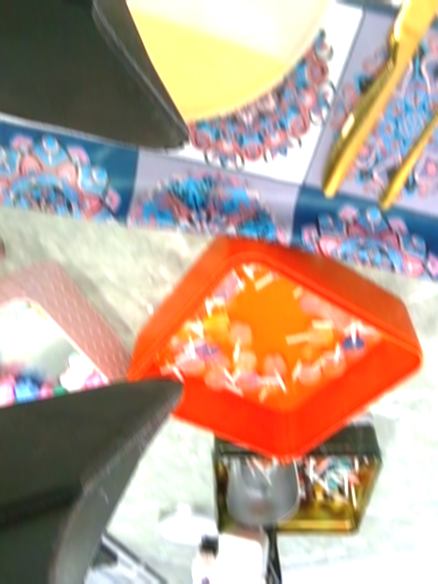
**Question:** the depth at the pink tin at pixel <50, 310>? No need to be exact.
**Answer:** Approx. 38 cm.

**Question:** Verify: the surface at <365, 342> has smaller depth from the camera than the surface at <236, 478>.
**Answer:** Yes.

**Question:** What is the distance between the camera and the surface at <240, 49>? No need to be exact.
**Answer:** Approx. 29 cm.

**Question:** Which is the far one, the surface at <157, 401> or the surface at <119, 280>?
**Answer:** The surface at <119, 280>.

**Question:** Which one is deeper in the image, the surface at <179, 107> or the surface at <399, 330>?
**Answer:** The surface at <399, 330>.

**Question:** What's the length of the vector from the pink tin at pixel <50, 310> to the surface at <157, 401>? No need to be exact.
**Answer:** Approx. 28 cm.

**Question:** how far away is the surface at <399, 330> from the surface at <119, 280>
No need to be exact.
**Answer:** Approx. 23 cm.

